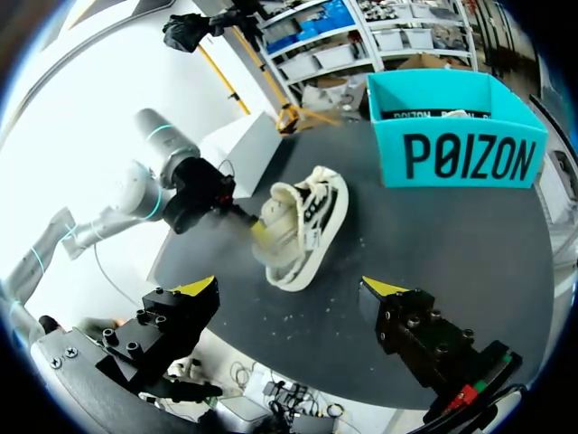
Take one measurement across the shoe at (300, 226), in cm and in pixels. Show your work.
Real size ≈ 13.8 cm
Endpoints: (262, 207), (331, 242)
Apparent size = √((331 - 262)² + (242 - 207)²) = 77 px
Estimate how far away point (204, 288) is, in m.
0.088
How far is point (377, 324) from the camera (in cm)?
7.9
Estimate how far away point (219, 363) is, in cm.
99.7
